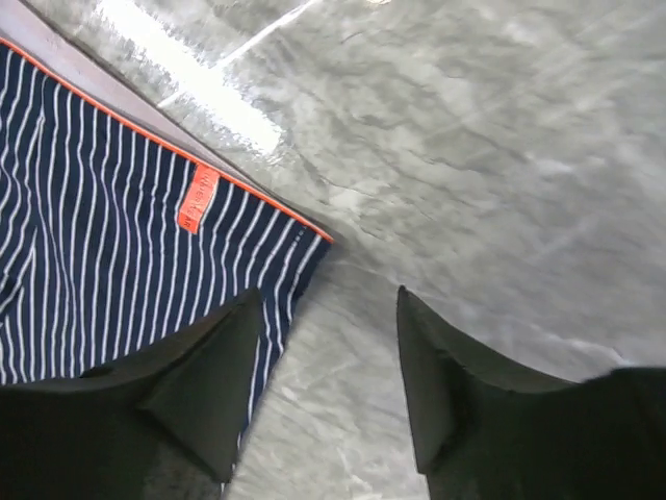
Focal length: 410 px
Under 200 millimetres from my fingertips to the fabric at (102, 273)? (yes/no)
Yes.
How far is the orange tag beyond where the jaws currently end, along the gripper axis? No need to be exact.
52 millimetres.
How far do I need to slide sideways to line up with the orange tag? No need to be exact.
Left: 54 millimetres.
